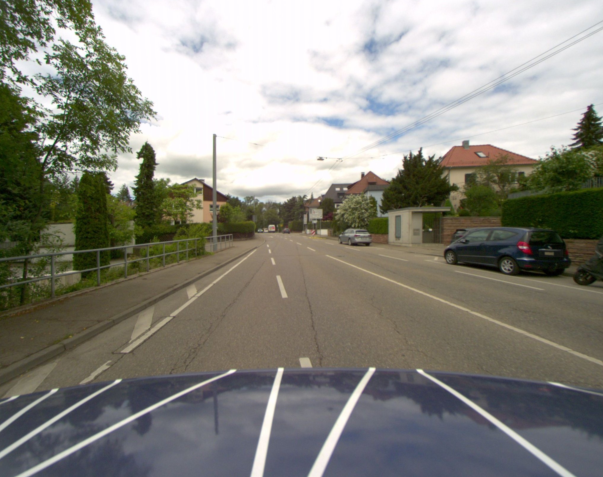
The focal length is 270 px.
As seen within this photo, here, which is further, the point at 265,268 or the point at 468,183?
the point at 468,183

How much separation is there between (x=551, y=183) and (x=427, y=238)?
1209cm

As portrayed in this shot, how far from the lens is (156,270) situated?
10.3 meters

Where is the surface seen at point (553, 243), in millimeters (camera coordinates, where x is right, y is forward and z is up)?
(8024, 9339, -158)

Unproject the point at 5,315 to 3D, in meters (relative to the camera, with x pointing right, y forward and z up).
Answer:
(-5.96, 5.04, -1.56)

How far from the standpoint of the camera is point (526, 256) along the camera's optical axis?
29.1 feet

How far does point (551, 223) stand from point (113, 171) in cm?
1576

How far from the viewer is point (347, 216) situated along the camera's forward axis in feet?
119

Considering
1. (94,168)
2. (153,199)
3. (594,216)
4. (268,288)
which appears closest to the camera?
(94,168)

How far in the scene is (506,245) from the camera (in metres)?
9.49

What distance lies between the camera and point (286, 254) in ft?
57.1

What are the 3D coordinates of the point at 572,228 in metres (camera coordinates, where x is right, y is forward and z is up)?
(10.07, 10.93, 0.37)

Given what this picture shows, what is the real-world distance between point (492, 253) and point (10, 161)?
13273 millimetres

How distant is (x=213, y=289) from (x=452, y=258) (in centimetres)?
981

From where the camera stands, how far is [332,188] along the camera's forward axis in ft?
230

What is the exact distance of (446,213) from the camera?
72.7 ft

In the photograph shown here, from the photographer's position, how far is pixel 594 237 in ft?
33.9

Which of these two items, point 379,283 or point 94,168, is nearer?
point 94,168

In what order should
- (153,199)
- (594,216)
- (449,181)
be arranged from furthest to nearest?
(449,181)
(153,199)
(594,216)

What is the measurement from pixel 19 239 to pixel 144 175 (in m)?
26.6

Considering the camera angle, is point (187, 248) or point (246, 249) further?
point (246, 249)

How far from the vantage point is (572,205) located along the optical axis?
10818mm

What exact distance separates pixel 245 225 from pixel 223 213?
115 inches
